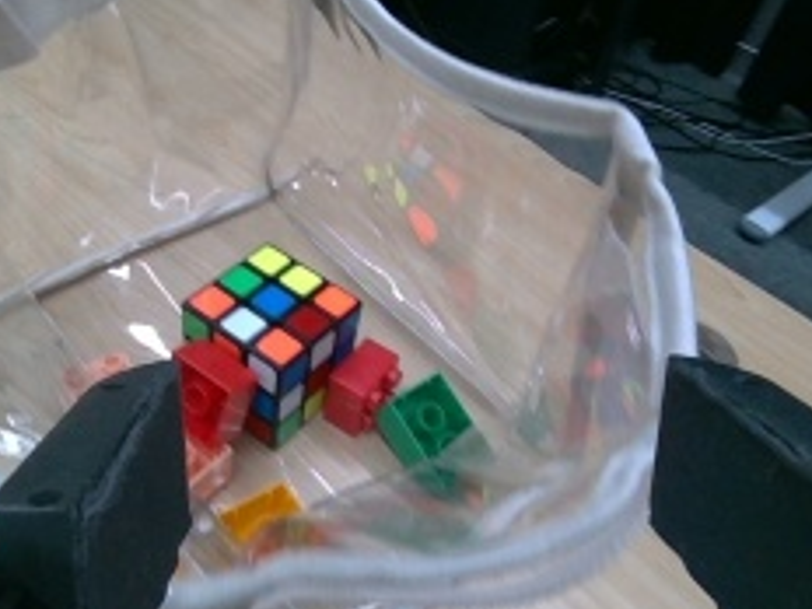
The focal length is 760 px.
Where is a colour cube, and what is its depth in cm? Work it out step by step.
Position in the image: (271, 341)
Edge pixels: (233, 266), (325, 398)
Span in the image = √((325 - 233)² + (398 - 266)²) = 161 px
Actual span ≈ 7.1 cm
Depth = focal length × actual span / span in the image = 760 × 7.1 / 161 = 33.5 cm
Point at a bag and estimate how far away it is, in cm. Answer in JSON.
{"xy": [194, 593], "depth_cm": 11.1}
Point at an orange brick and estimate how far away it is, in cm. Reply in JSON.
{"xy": [260, 512], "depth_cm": 30.0}
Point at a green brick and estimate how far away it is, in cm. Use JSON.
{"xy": [428, 421], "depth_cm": 33.9}
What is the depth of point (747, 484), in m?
0.079
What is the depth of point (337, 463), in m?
0.344
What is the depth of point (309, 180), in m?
0.447
